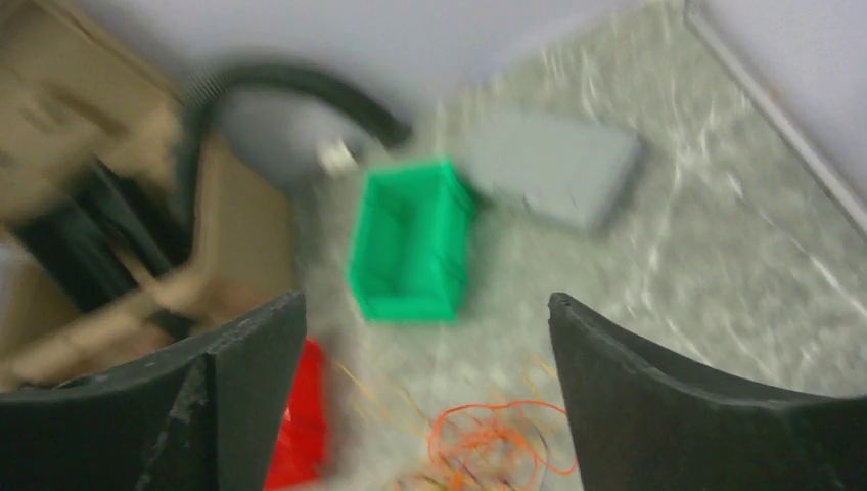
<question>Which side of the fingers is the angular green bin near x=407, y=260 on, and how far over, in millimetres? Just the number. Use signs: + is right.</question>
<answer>-40</answer>
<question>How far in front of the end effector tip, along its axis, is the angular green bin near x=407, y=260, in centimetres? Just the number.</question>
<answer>27.6</answer>
